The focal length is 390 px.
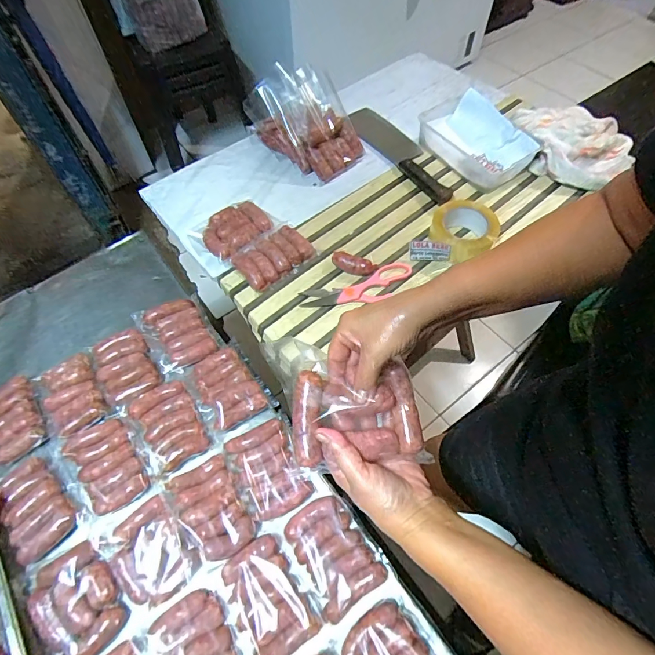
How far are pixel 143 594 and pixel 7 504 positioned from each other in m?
0.239

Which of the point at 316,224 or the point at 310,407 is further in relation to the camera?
the point at 316,224

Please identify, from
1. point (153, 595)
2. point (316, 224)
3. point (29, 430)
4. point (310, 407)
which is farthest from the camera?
point (316, 224)

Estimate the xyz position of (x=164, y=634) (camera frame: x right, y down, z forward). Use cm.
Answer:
(-19.8, 37.3, 47.8)

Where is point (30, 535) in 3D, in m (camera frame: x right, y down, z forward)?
(-0.401, 0.280, 0.530)

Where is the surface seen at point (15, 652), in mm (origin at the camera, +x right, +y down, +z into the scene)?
(-365, 380, 460)

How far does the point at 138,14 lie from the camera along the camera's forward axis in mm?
1523

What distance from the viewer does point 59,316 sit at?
0.749 meters

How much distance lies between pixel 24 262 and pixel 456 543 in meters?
2.029

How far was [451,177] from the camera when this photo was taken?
0.802 meters

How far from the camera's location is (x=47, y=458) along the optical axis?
0.604 m

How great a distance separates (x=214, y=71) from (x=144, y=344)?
166.5 centimetres

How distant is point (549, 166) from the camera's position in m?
0.758

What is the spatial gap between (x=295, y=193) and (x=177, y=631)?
2.374 feet

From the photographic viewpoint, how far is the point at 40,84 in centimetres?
113.9

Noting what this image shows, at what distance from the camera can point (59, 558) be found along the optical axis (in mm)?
524

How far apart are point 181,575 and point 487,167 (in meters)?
0.874

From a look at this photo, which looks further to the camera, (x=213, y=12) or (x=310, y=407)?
(x=213, y=12)

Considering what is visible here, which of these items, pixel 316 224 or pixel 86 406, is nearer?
pixel 86 406

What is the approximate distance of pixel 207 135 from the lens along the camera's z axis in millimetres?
2075

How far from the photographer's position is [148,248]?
2.715 ft

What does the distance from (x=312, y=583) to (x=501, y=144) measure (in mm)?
852

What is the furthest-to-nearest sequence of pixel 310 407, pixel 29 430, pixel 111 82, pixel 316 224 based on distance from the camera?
pixel 111 82 → pixel 316 224 → pixel 29 430 → pixel 310 407
